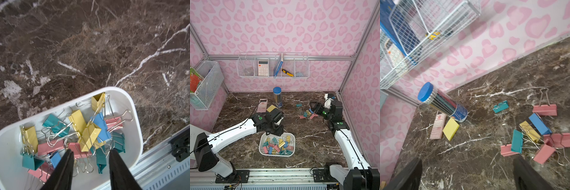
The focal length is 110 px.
Tell me the along-axis distance from the gripper's tips to the loose clips at column 539, row 124.
Around 16.3 centimeters to go.
Looking at the image, how far left or right of the fingertips is the loose clips at column 539, row 124?
Close to 18.1 centimeters right.
